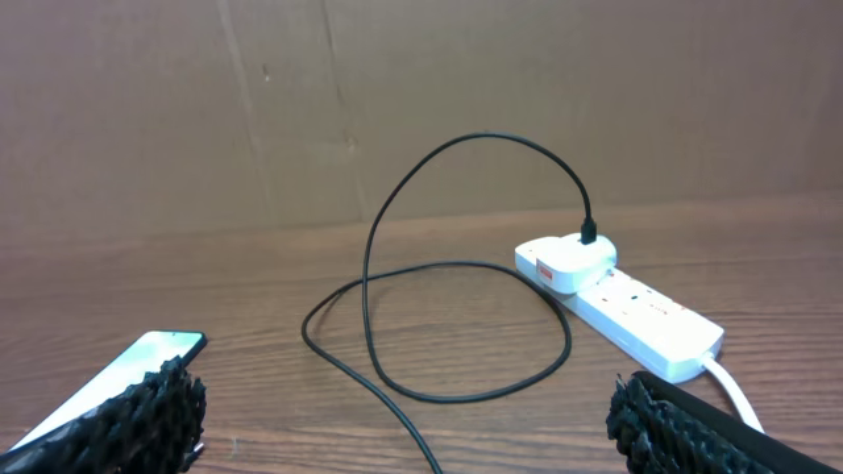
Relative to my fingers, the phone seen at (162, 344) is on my left.
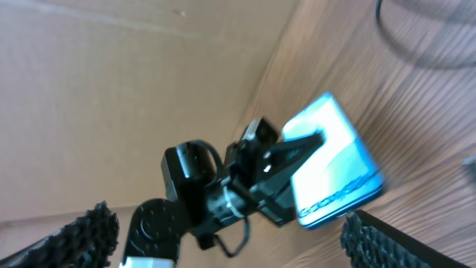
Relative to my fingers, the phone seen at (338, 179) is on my right.
